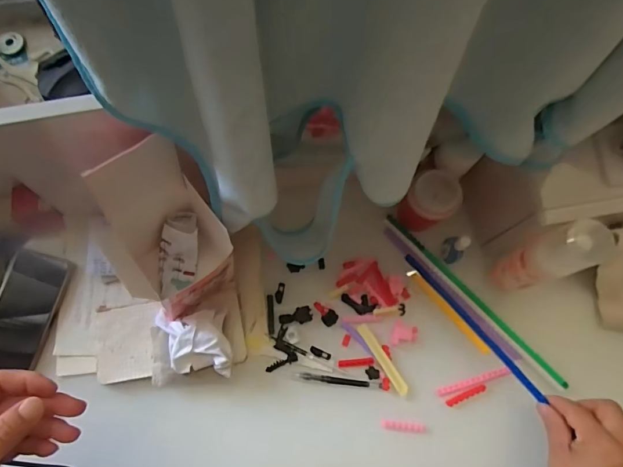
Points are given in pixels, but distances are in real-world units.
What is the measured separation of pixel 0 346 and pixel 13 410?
299 millimetres

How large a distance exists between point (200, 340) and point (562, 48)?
1.286ft

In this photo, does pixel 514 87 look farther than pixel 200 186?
No

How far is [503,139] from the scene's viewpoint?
375mm

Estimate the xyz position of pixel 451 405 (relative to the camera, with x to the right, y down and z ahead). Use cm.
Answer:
(15.8, 20.0, 49.1)

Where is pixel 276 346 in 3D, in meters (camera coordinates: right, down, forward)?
(-0.044, 0.137, 0.490)

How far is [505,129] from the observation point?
1.211 ft

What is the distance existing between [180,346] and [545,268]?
1.264 ft

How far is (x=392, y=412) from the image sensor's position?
480 millimetres

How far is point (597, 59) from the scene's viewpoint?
1.006ft

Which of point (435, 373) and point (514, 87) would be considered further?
point (435, 373)

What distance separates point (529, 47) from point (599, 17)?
4.0 cm

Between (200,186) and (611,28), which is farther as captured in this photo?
(200,186)

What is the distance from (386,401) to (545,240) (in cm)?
23.8

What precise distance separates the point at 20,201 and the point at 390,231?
0.47m

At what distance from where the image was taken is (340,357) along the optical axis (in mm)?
498

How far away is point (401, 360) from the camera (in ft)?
1.65

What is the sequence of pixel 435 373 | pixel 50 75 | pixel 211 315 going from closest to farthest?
pixel 50 75 < pixel 211 315 < pixel 435 373

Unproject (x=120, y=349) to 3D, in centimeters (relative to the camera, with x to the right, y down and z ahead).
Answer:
(-23.0, 14.0, 46.3)

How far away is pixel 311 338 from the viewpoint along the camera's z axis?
50.0 cm

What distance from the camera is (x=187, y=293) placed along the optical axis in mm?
424

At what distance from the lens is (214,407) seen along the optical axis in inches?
17.63

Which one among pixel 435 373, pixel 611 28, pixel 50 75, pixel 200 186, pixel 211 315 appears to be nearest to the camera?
pixel 611 28
